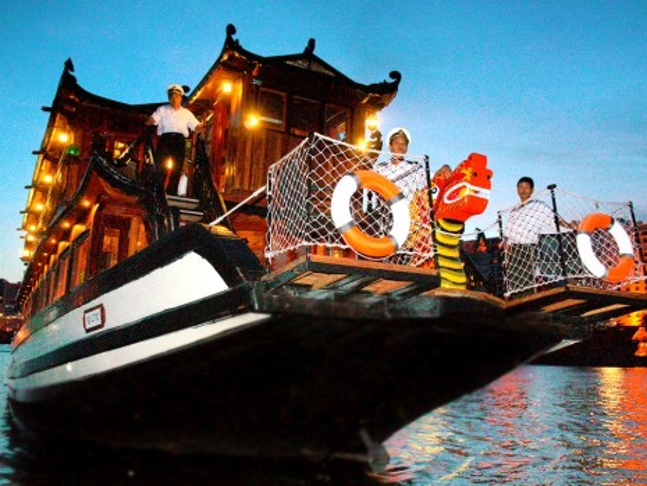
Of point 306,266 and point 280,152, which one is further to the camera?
point 280,152

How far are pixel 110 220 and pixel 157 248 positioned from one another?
149 inches

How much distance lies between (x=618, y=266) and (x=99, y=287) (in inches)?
225

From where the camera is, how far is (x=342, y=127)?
1069cm

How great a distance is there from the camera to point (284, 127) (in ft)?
32.8

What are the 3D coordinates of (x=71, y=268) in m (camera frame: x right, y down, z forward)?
(-3.64, 0.36, 8.75)

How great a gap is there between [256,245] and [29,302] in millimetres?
12268

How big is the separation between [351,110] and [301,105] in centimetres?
96

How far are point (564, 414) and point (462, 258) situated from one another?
40.3 ft

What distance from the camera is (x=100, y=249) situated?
780 cm

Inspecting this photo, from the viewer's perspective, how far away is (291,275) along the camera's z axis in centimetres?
448

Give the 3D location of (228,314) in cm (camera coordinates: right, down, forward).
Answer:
(-70, 52, 446)

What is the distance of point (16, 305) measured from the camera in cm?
2550

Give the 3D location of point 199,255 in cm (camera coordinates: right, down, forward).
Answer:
(-103, 10, 501)

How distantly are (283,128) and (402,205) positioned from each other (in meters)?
5.47

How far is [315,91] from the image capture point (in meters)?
10.3

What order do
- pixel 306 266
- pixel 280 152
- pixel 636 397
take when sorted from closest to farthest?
pixel 306 266 → pixel 280 152 → pixel 636 397

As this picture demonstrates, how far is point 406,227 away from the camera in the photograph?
16.1ft

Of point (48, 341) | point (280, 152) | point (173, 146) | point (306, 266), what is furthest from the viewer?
point (280, 152)

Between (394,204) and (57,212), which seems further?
(57,212)

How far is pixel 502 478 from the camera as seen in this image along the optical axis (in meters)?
7.42

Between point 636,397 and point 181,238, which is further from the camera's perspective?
point 636,397

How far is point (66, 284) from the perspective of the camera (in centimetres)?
924
